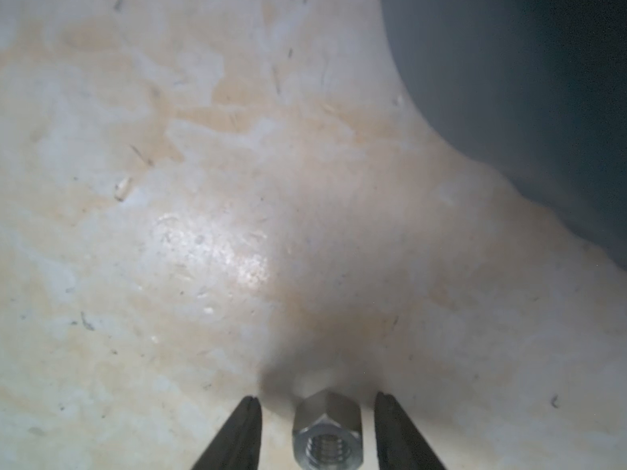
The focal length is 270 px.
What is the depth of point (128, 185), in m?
0.080
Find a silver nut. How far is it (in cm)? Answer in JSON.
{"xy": [328, 415], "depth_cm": 8.8}
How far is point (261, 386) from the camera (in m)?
0.100
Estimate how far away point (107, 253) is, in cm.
8.8
